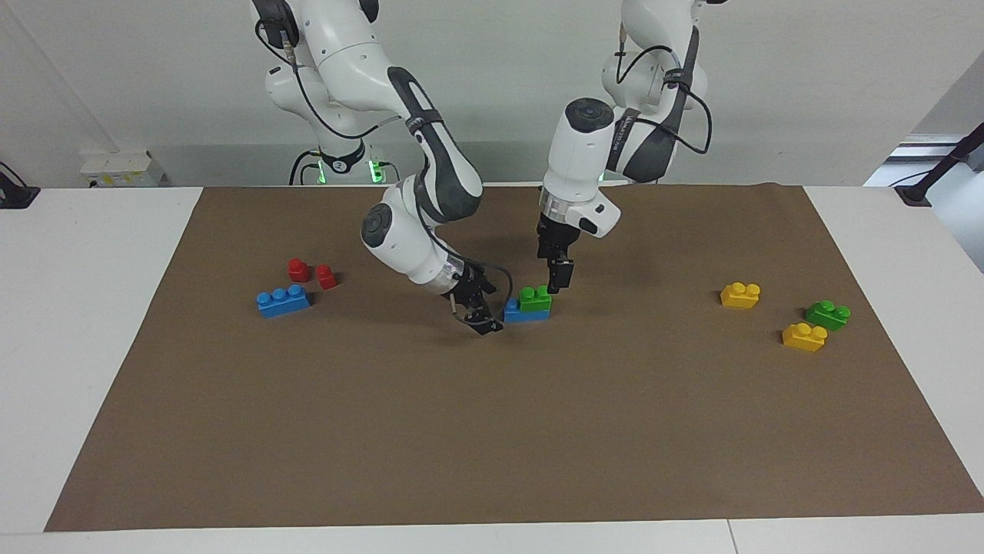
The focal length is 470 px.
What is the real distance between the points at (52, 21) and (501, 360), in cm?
174.1
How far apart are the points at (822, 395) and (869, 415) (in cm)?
8.5
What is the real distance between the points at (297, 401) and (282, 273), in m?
0.313
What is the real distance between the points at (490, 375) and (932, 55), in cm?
201.0
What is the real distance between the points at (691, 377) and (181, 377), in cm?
100.0
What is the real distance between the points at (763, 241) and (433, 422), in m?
0.889
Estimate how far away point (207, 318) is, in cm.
99.4
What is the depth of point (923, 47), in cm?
166.4
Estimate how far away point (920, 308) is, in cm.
105.4
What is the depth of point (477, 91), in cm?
172.8
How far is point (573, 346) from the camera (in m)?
0.974
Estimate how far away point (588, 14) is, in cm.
151.6
